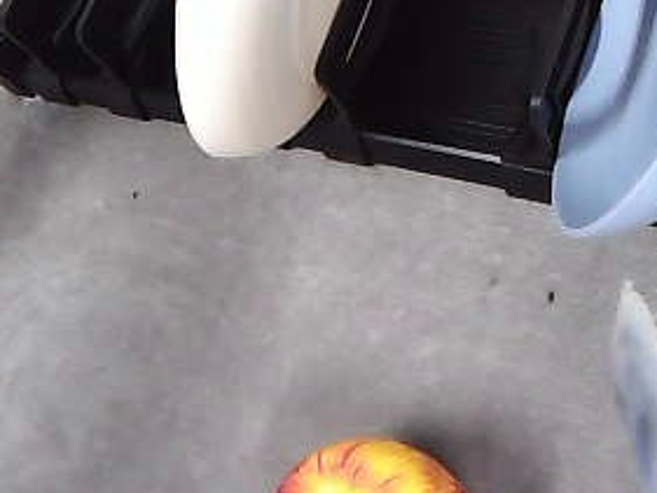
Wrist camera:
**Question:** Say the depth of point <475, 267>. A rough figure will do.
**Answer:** ~45 centimeters

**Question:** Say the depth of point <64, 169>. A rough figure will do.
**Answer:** ~55 centimeters

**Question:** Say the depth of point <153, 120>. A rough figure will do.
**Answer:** ~54 centimeters

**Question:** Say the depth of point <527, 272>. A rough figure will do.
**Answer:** ~44 centimeters

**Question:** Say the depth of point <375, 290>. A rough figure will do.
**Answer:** ~46 centimeters

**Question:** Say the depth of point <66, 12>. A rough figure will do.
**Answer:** ~55 centimeters

